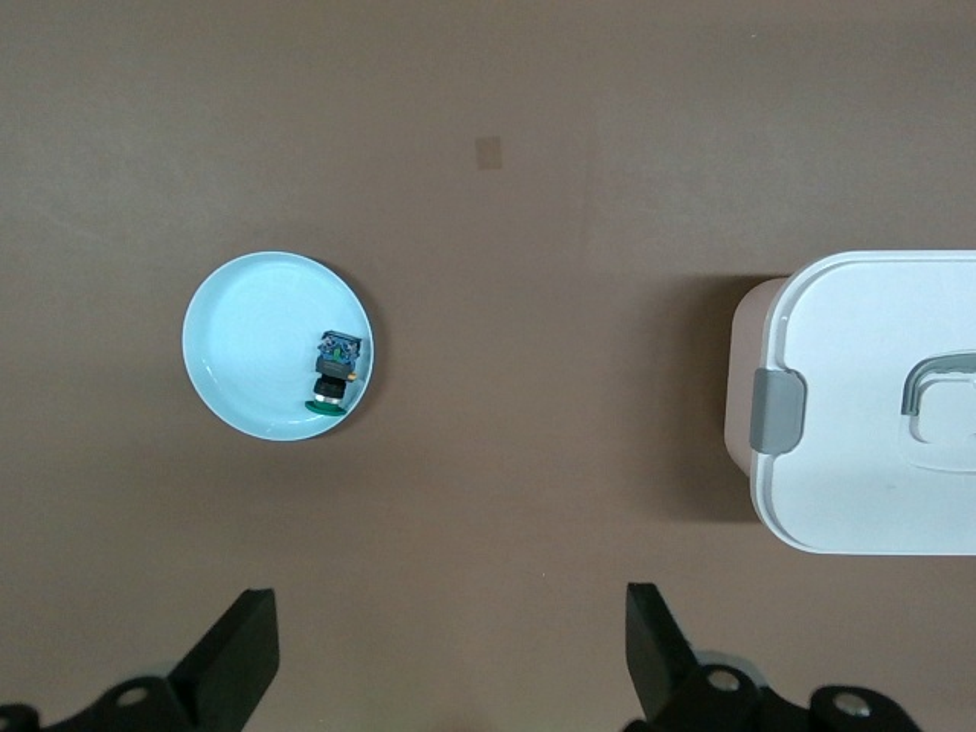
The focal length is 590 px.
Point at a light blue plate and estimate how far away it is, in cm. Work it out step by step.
Location: (252, 359)
Opposite edges: (182, 346), (374, 346)
Apparent size = 374 - 182 = 192 px
Physical size ~ 18.6 cm
Distance = focal length * physical size / apparent size = 590 * 18.6 / 192 = 57.2 cm
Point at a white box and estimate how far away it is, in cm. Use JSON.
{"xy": [870, 400], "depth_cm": 44.1}
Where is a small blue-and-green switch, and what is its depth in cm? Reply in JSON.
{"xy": [337, 368], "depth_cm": 55.9}
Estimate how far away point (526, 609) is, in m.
0.637
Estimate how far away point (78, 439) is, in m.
0.608
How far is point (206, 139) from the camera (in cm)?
55.6
